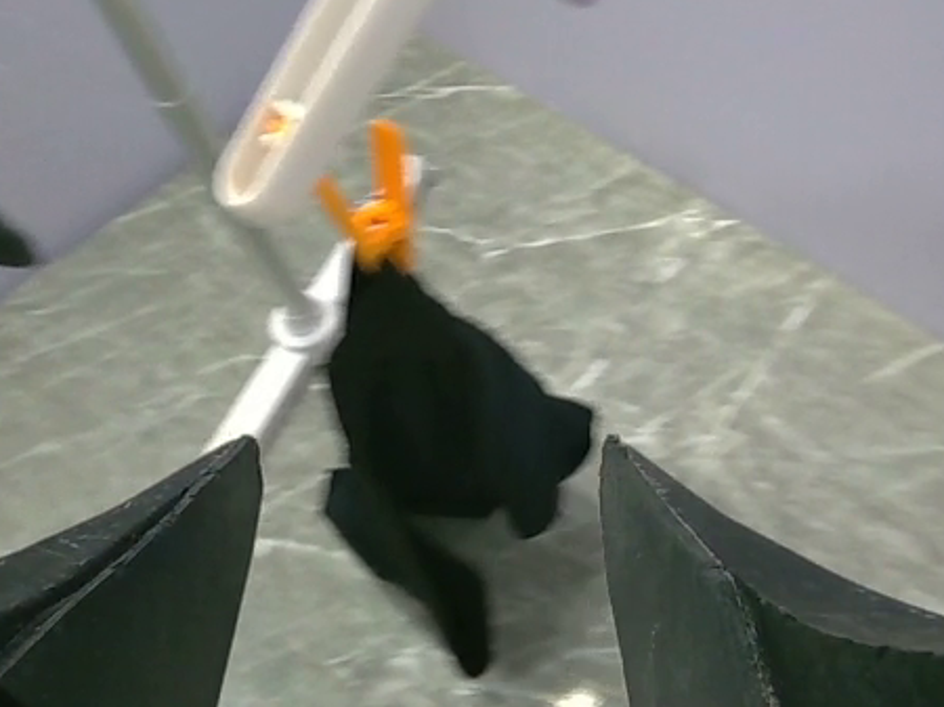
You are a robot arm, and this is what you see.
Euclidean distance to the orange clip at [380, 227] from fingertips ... 5.3 inches
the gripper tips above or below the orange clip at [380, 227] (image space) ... below
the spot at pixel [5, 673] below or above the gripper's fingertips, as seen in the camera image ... below
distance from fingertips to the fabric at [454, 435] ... 8.3 inches
